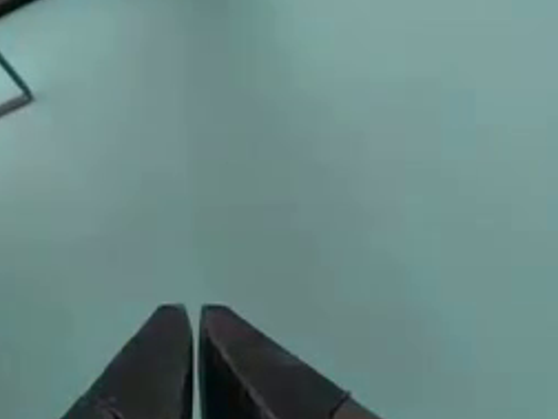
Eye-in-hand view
Point [138, 94] is at a depth of 18 inches.
Point [304, 340] is at a depth of 13 inches.
Point [366, 147] is at a depth of 15 inches.
Point [45, 329] is at a depth of 15 inches.
Point [525, 189] is at a depth of 14 inches.
Point [213, 1] is at a depth of 20 inches.
